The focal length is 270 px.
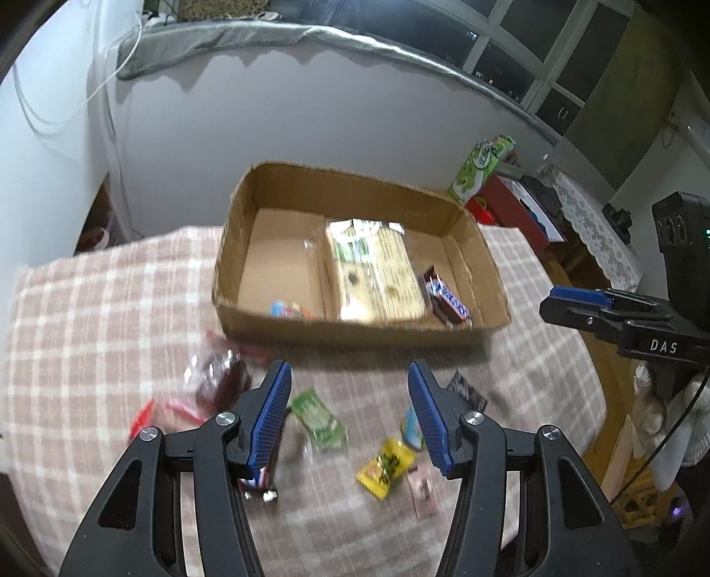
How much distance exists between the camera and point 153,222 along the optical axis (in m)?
0.619

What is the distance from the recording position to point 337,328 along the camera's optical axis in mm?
183

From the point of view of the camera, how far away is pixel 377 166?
0.754 m

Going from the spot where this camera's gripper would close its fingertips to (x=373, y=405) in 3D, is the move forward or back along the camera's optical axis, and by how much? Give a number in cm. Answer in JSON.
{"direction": "forward", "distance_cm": 8.3}

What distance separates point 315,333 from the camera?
7.59 inches

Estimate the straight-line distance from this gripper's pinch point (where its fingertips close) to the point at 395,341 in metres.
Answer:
0.099

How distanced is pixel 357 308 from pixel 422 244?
15.8 centimetres

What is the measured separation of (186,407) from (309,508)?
0.115 meters

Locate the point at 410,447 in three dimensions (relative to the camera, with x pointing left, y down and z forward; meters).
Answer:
(-0.051, 0.127, 0.199)

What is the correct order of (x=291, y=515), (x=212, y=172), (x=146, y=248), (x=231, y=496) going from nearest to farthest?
(x=231, y=496), (x=291, y=515), (x=146, y=248), (x=212, y=172)

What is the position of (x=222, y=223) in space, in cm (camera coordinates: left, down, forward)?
(38.4, -21.4, 73.7)

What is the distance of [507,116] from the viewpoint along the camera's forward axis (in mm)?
666

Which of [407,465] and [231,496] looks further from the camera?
[407,465]

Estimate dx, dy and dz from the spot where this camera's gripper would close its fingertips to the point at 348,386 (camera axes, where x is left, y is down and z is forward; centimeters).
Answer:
(0.1, 4.0, 8.6)

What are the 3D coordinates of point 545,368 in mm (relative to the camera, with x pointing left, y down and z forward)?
(-264, 99, 290)

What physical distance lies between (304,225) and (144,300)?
183 millimetres

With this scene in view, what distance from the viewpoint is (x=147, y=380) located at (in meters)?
0.165

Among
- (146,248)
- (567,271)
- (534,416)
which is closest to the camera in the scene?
(146,248)

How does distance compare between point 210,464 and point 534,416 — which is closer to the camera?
point 210,464

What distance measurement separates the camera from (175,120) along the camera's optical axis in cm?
41.9

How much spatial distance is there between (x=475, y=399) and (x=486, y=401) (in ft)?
0.061

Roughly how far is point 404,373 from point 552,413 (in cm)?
22.3

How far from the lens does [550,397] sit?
0.265m

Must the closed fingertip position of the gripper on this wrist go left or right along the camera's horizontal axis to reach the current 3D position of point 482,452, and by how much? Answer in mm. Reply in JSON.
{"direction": "right", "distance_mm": 36}

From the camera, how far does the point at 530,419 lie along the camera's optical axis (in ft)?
0.793

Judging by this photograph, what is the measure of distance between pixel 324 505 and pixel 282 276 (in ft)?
0.657

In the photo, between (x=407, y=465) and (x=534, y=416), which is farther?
(x=534, y=416)
